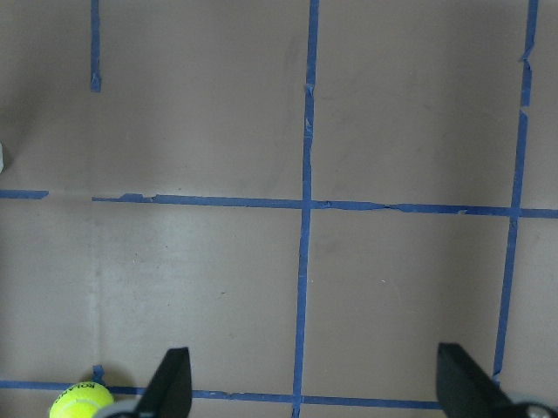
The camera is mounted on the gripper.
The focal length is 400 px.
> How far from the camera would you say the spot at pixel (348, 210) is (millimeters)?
I'd estimate 464 millimeters.
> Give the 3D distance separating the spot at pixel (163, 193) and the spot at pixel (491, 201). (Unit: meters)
Just about 0.376 meters.
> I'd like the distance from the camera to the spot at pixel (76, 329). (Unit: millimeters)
Estimated at 489 millimeters.
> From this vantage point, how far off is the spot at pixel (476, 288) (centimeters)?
Close to 47.1 centimeters.
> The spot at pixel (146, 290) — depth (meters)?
I'd say 0.481 meters.
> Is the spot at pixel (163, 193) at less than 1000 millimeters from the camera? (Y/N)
Y.
